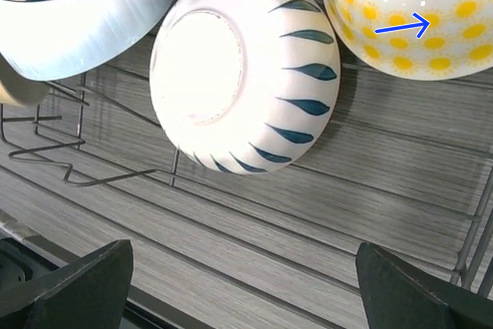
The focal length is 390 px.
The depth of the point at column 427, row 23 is 145 mm.
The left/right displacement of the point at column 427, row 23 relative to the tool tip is 69 mm right.
